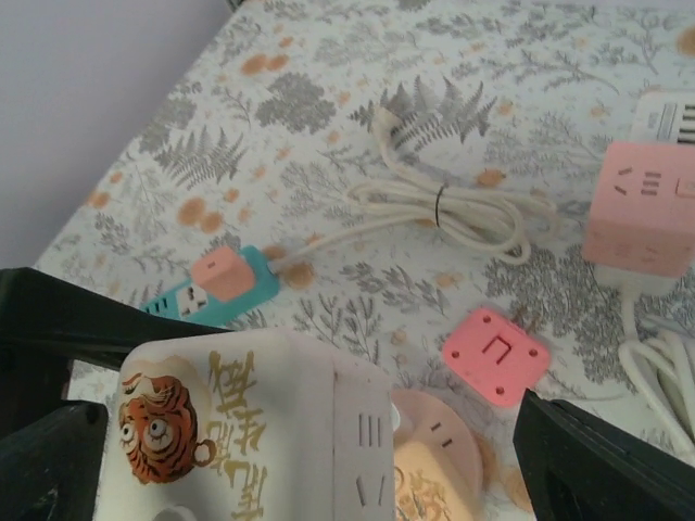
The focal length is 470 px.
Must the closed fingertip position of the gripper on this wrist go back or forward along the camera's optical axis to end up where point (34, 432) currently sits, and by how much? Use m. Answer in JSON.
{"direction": "back", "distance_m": 0.020}

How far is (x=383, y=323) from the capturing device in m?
0.408

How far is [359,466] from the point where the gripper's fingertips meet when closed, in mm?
23

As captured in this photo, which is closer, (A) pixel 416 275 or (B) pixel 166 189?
(A) pixel 416 275

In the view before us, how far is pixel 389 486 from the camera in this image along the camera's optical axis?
124mm

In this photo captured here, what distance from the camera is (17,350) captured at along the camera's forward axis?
0.130 metres

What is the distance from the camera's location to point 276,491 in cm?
8.7

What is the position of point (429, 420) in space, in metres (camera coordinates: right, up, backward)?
(0.057, -0.112, -0.331)

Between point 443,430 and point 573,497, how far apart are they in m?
0.252

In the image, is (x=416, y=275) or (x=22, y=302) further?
(x=416, y=275)

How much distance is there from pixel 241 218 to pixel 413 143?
0.203 m

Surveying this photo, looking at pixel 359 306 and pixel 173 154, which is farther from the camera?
pixel 173 154

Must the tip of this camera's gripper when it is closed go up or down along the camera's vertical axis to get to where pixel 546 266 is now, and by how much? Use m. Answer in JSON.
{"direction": "up", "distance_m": 0.030}

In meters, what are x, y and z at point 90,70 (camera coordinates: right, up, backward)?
(-0.367, 0.273, -0.635)

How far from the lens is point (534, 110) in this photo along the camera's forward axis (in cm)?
45.4

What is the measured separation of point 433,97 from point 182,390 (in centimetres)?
46.7

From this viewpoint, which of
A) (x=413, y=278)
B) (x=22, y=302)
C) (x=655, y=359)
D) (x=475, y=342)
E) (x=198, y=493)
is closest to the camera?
(x=198, y=493)

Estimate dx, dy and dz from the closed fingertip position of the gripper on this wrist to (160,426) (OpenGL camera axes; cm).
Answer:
(-3.7, -0.3, -0.9)

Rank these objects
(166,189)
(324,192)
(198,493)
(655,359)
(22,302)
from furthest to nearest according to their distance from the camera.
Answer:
1. (166,189)
2. (324,192)
3. (655,359)
4. (22,302)
5. (198,493)

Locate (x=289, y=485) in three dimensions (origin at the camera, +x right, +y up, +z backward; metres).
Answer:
(-0.011, -0.043, -0.087)

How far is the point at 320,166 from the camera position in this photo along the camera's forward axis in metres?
0.515

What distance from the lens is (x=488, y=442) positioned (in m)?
0.340

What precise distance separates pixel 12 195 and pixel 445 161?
1.911 ft

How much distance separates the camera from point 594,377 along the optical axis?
338 millimetres

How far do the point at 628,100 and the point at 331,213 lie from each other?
0.281 metres

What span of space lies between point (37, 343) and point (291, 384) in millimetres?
84

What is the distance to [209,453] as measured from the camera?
96 mm
